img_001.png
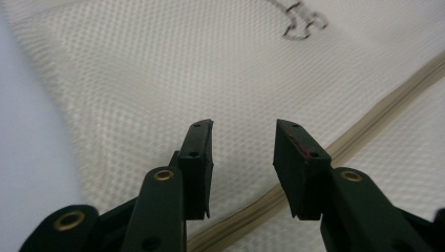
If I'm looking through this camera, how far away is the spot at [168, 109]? 0.144 meters
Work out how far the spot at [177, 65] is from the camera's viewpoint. 0.162 meters
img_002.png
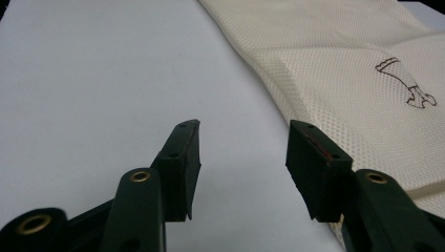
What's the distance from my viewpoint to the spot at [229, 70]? 0.249 meters
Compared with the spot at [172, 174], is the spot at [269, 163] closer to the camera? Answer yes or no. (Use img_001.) no
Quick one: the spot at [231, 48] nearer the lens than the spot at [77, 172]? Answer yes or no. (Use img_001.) no
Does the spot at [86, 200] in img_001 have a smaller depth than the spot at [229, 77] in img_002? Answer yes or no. yes
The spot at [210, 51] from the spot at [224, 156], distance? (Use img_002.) 0.144 meters
